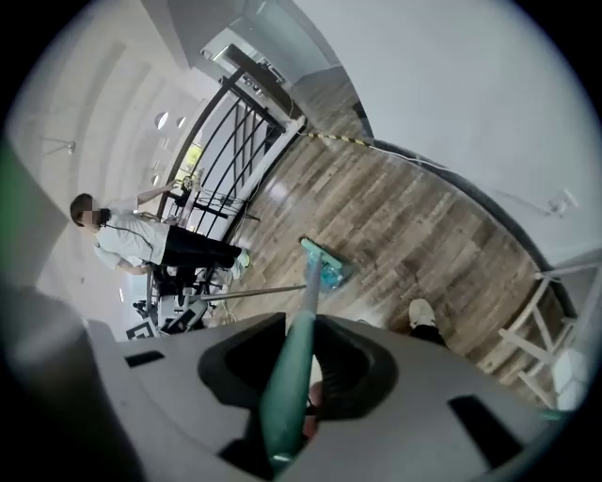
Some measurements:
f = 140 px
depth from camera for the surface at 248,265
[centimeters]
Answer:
Maybe 144.0 cm.
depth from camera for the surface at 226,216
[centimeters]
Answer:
Maybe 184.6 cm.
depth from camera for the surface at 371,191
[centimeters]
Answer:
Maybe 84.1 cm.
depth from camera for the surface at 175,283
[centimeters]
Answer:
Maybe 141.3 cm.
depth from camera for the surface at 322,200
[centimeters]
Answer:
Maybe 106.5 cm.
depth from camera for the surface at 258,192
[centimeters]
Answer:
Maybe 171.0 cm.
